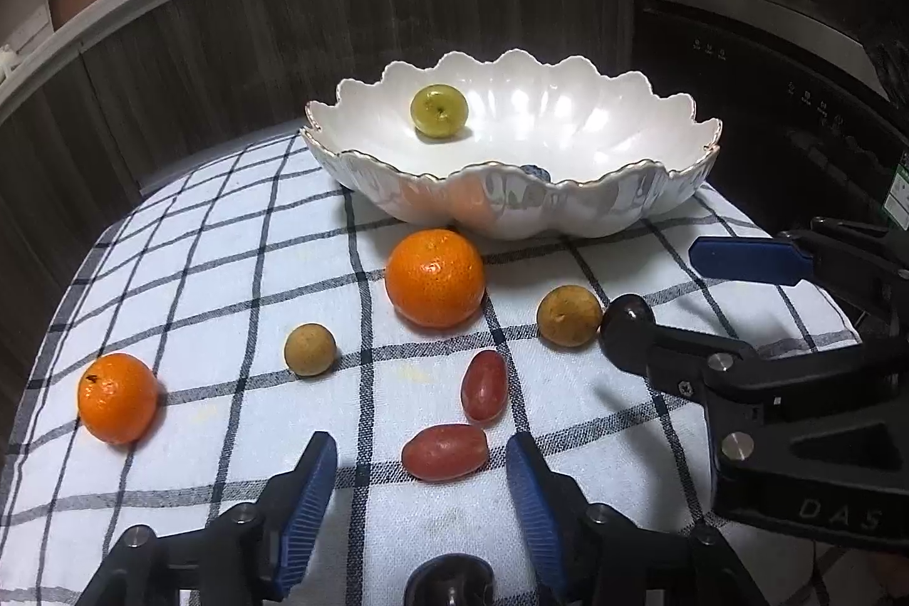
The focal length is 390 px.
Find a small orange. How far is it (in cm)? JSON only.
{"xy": [117, 395], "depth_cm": 13.4}
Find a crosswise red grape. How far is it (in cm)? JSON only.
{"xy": [445, 454], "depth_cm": 12.3}
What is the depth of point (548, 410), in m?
0.141
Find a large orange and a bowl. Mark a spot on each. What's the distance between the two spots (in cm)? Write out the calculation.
Large orange: pixel (435, 279), depth ≈ 15.4 cm
Bowl: pixel (362, 155), depth ≈ 15.0 cm
Offset across the image ≈ 6.3 cm
Depth offset = 15.4 - 15.0 = 0.4 cm
Total distance = √(offset across the image² + depth offset²) = √(6.3² + 0.4²) = 6.3 cm
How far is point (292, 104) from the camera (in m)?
0.545
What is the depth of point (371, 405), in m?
0.153
